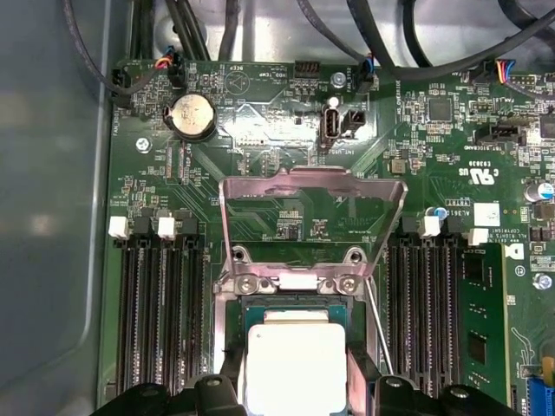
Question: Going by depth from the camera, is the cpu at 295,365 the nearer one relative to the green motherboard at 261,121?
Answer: yep

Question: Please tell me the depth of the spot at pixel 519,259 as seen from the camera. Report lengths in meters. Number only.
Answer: 0.168

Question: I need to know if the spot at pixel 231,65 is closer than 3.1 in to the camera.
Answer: nope

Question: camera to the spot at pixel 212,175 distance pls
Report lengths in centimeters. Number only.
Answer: 16.5

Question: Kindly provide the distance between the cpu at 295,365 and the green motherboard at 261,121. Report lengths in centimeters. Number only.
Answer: 11.3

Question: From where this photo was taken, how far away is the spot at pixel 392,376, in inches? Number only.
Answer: 4.4

